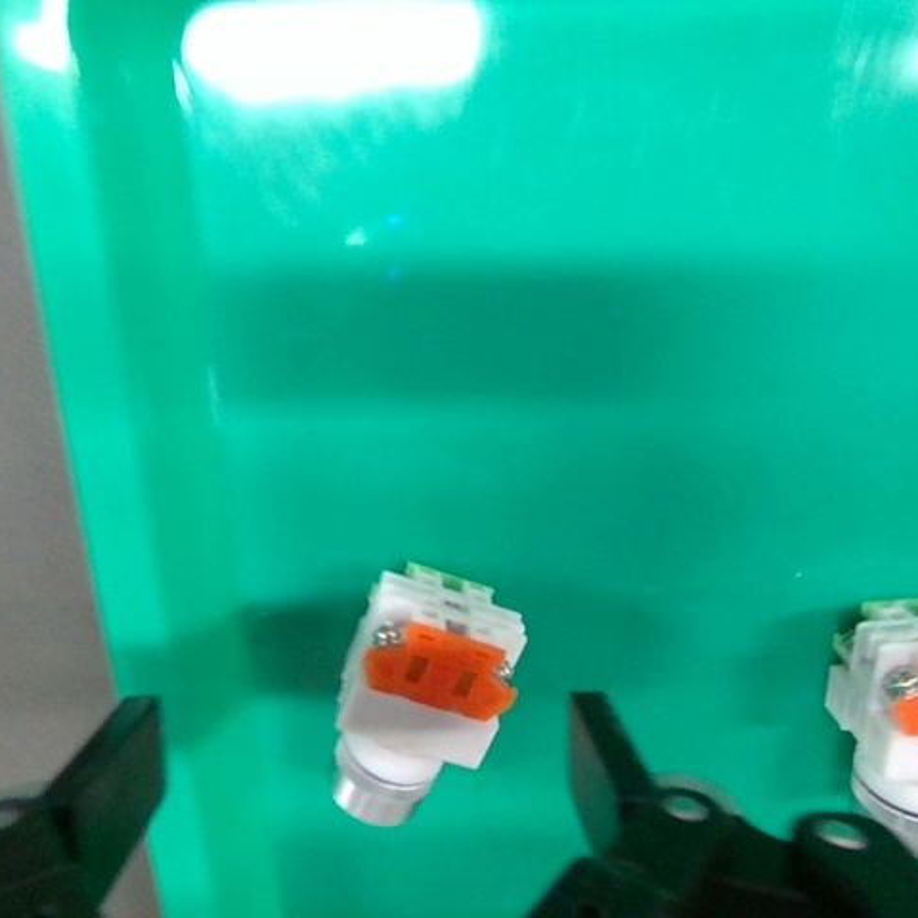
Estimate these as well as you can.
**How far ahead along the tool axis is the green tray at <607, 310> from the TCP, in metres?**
about 0.017 m

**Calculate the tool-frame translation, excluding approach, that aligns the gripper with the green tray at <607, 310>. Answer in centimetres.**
5.5 cm right, 9.8 cm up

